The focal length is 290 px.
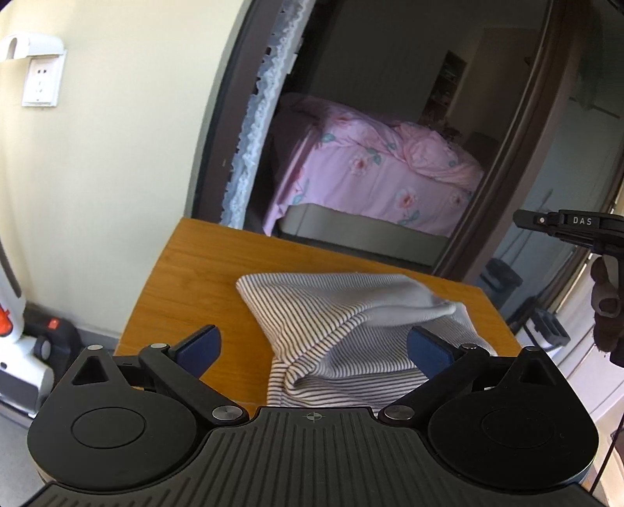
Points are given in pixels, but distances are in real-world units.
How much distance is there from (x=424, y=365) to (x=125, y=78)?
1.752ft

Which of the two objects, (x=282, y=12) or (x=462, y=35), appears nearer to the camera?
(x=282, y=12)

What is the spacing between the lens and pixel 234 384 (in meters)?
0.218

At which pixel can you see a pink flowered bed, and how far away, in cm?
(374,168), 121.9 cm

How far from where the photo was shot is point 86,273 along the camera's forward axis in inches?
20.52

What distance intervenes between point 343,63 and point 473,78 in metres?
1.590

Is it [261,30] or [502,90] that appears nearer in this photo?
[261,30]

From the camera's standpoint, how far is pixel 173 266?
304 mm

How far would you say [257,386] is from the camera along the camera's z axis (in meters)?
0.224

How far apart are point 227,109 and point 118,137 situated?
0.211 meters

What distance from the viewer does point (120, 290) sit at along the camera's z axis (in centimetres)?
56.4

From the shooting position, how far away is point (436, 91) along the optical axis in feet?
9.652

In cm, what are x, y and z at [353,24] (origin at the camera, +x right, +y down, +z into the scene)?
(43.7, -251.6, 237.2)

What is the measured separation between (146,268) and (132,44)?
44.0 centimetres

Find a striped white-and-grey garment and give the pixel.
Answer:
(343, 332)

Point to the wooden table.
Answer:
(187,281)

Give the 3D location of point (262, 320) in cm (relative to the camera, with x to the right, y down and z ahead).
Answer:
(-4.6, 5.8, 26.4)

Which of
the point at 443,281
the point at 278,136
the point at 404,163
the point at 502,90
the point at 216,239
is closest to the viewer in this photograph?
the point at 216,239

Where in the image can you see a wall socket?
(39, 82)

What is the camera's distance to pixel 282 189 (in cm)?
121.9

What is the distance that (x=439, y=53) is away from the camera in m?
2.605

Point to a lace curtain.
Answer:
(254,129)
